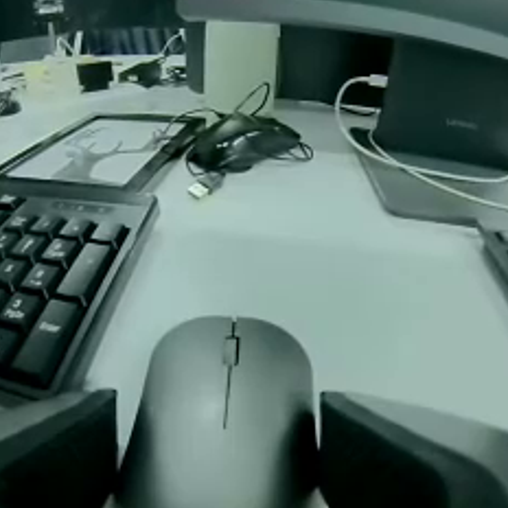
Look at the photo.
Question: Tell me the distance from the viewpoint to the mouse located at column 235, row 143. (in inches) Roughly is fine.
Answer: 11 in.

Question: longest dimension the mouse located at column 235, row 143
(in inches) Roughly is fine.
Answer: 4 in.

